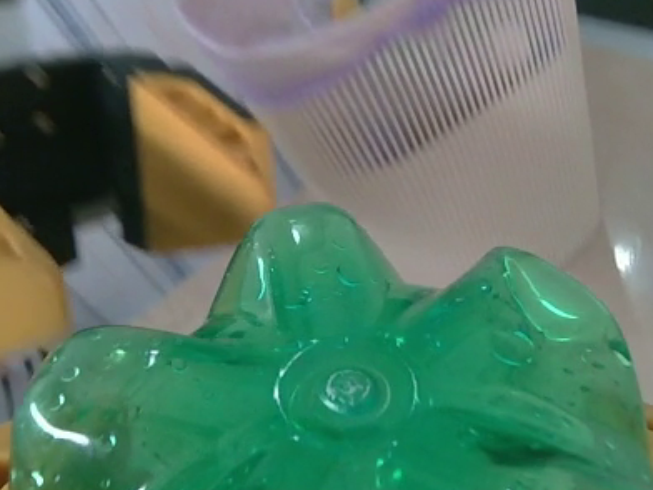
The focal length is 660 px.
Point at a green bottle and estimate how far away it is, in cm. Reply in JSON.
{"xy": [358, 429], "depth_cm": 4.8}
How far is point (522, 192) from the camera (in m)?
0.480
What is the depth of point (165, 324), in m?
0.707
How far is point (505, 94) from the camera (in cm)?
42.8
